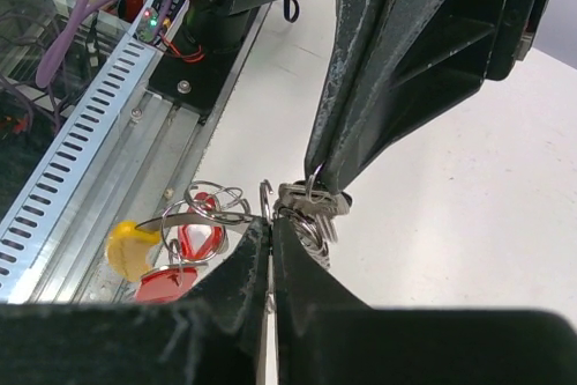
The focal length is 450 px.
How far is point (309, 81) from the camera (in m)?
0.518
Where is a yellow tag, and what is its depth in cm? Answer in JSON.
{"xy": [129, 243], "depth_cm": 16.1}
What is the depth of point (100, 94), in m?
0.438
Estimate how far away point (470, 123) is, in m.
0.568
